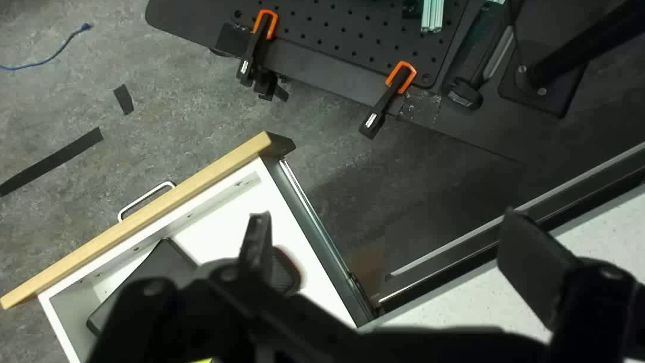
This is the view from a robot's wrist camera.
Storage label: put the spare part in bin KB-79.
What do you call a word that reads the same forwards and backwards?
A palindrome
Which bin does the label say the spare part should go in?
The spare part should go in bin KB-79.
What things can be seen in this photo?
There is an open drawer, some clamps, a dark surface with rows of holes, a blue cord, dark strips on a grey floor, and parts of a black gripper.
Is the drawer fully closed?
No, it is pulled open.
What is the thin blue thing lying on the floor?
A cord or cable
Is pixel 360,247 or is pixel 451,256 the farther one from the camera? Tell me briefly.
Between pixel 360,247 and pixel 451,256, the object deeper in the scene is pixel 360,247.
